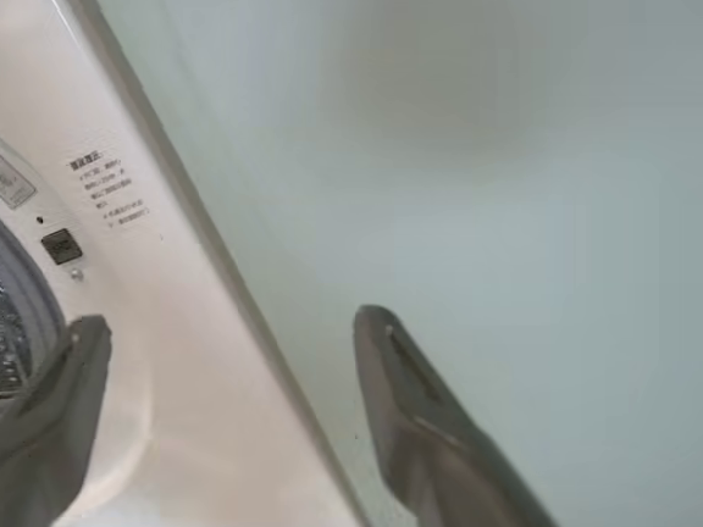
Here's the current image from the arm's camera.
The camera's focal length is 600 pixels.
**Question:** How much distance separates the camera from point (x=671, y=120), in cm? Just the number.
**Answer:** 30.6

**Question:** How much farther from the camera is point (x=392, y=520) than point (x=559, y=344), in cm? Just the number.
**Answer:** 10.4

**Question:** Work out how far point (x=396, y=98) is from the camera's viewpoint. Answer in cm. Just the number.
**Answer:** 29.5

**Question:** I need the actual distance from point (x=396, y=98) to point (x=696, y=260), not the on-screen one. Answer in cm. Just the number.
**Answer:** 18.2

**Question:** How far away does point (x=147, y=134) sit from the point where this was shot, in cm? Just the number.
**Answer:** 30.1

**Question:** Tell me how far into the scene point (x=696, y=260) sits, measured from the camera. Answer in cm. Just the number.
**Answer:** 34.7

